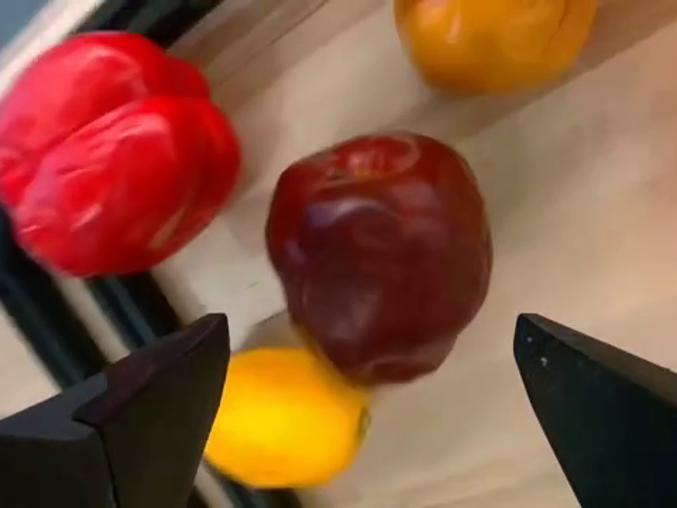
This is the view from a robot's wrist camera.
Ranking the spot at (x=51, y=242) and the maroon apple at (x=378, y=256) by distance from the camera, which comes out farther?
spot at (x=51, y=242)
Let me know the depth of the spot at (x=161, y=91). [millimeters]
139
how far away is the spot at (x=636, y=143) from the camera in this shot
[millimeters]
151
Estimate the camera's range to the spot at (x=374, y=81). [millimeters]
165
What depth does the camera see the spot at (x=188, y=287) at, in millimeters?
211
